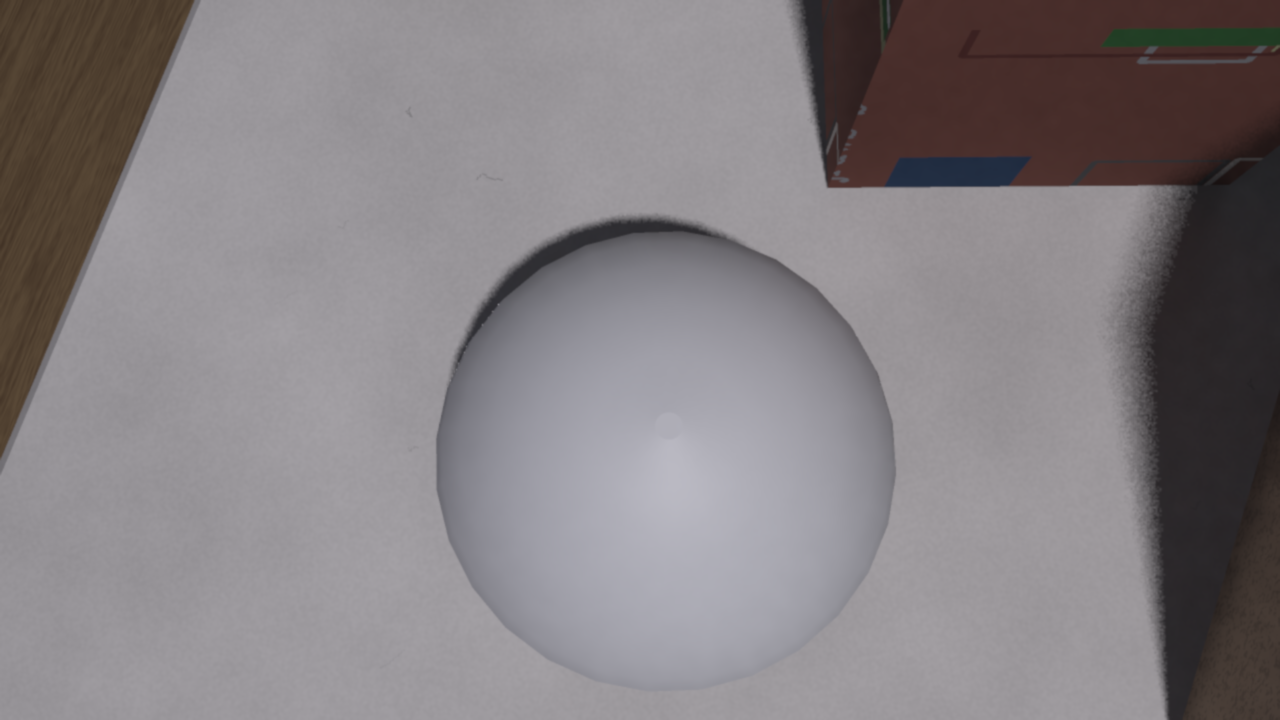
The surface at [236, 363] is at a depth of 25.2 cm.
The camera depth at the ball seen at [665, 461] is 18.2 cm.
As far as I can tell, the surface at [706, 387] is 18.4 cm from the camera.
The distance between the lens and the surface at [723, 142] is 26.0 cm.
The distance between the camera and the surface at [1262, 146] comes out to 23.7 cm.
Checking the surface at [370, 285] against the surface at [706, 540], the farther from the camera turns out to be the surface at [370, 285].
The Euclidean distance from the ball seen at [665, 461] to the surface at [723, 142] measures 9.4 cm.
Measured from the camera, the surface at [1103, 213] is 25.7 cm away.
